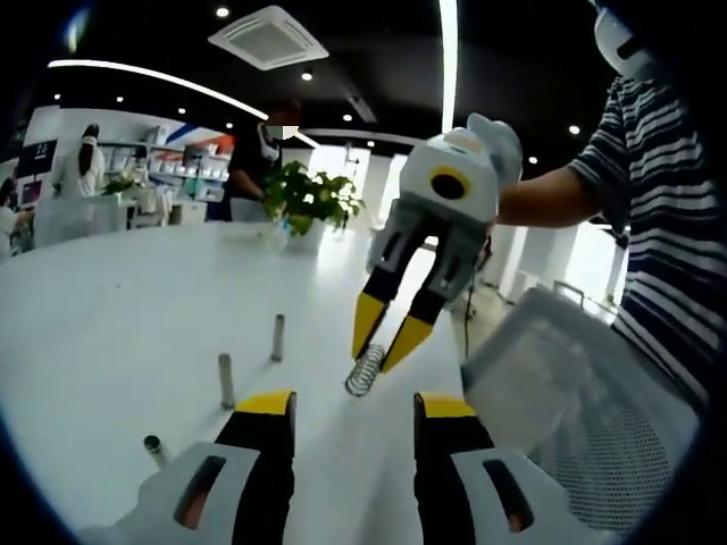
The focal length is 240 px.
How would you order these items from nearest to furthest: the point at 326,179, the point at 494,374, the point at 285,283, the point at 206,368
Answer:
the point at 206,368 < the point at 494,374 < the point at 285,283 < the point at 326,179

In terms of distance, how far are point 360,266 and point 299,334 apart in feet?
1.713

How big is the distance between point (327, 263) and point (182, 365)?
1.958ft

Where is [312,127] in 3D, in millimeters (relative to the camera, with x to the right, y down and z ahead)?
(-1023, -3330, 4372)

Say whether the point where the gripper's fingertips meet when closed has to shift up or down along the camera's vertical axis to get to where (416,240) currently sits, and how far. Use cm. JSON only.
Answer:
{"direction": "up", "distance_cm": 9.1}

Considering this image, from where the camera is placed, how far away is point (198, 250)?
1.983 ft

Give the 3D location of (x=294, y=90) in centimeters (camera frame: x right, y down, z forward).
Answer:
(-111.3, -325.7, 302.3)

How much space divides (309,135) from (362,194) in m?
1.988

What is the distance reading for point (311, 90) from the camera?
3.036 meters

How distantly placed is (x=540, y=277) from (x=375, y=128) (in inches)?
173.37

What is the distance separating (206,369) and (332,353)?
16.2 centimetres

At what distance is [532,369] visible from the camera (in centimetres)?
22.6

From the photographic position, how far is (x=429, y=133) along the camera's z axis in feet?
12.803

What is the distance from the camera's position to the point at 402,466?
15.8cm

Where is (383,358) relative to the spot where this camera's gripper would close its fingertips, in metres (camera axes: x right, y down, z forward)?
(0.013, -0.004, 0.049)

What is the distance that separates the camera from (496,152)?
0.121 meters

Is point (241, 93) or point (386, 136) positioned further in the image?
point (386, 136)

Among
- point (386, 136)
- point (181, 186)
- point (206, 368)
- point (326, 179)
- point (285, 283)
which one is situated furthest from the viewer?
point (386, 136)

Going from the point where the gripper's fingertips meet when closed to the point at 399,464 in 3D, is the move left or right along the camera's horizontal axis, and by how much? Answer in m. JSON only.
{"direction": "right", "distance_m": 0.030}

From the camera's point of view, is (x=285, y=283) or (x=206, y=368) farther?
(x=285, y=283)

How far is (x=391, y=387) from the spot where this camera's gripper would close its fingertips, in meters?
0.165

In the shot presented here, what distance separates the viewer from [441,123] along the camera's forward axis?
341.4 cm

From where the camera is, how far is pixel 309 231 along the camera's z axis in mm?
808

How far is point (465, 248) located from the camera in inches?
6.69

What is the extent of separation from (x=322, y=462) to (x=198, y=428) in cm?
10.8

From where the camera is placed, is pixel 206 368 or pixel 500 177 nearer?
pixel 500 177

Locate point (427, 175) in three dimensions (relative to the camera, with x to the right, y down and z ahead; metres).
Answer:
(0.044, -0.069, 0.140)
